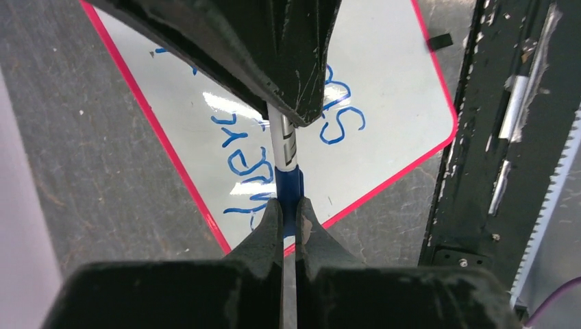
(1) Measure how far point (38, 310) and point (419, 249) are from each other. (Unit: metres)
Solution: 0.785 meters
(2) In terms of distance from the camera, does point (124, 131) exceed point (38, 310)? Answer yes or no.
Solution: No
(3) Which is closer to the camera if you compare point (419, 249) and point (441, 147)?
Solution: Point (441, 147)
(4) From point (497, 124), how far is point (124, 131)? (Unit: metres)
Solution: 0.525 meters
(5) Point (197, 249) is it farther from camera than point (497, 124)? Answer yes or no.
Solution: Yes
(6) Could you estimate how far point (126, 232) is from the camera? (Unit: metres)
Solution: 0.547 meters
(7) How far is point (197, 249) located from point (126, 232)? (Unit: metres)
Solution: 0.148 meters
